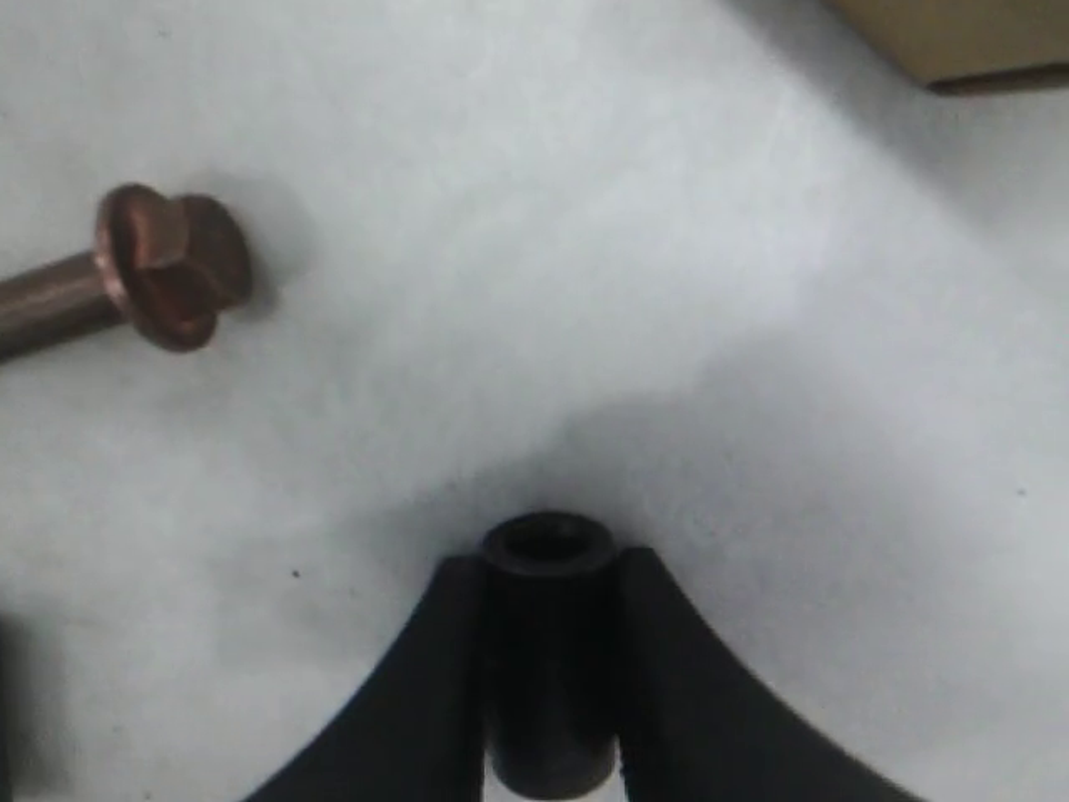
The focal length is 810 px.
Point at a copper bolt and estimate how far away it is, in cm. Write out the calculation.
Location: (167, 268)
Edge pixels: (122, 186), (127, 321)
Size in the image = √((127 − 122)² + (321 − 186)²) = 135 px
Actual size ≈ 1.5 cm
Distance from the camera = focal length × actual size ÷ size in the image = 810 × 1.5 ÷ 135 = 9.0 cm
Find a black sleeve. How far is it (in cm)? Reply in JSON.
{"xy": [547, 652], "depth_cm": 10.0}
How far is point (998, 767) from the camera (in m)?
0.126
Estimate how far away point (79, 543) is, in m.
0.111
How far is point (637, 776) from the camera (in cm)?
8.6
